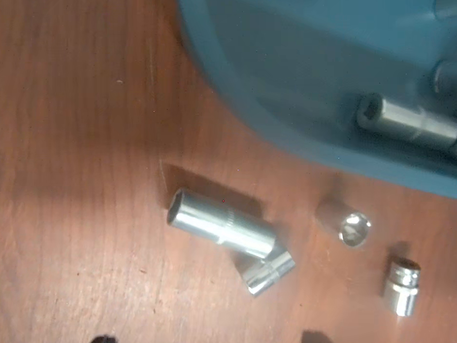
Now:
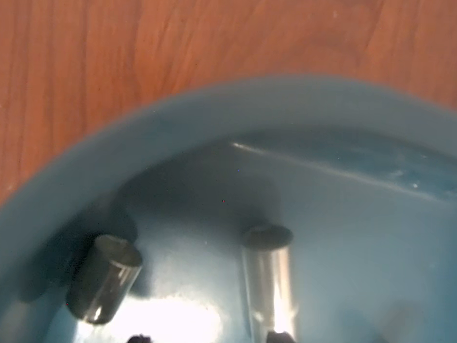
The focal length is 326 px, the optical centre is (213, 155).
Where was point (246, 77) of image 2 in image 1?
out of view
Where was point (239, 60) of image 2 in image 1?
out of view
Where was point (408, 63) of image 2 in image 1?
out of view
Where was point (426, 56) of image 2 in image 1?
out of view
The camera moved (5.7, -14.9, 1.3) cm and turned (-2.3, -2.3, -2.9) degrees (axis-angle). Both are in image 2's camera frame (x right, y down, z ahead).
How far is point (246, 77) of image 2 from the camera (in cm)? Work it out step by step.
Same point in image 1: out of view, so can't triangulate
Estimated depth: about 10.5 cm
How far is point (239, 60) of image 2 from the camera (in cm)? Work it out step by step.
Same point in image 1: out of view, so can't triangulate
Estimated depth: about 10.3 cm
